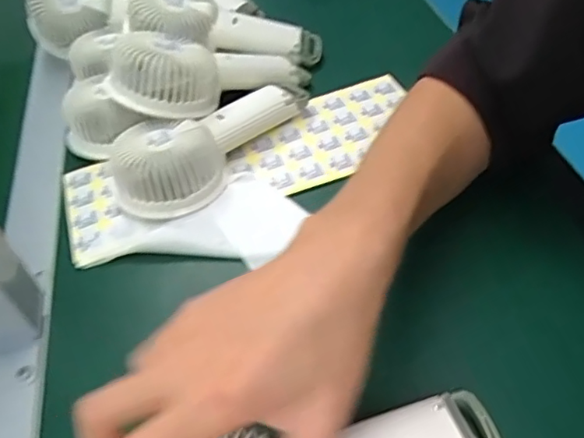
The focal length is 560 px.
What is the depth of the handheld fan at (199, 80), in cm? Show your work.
Edge pixels: (112, 51), (304, 91)
Physical span ≈ 17.2 cm
Span in pixels = √((304 - 112)² + (91 - 51)²) = 196 px
Depth = focal length · physical span / span in pixels = 560 · 17.2 / 196 = 49.1 cm
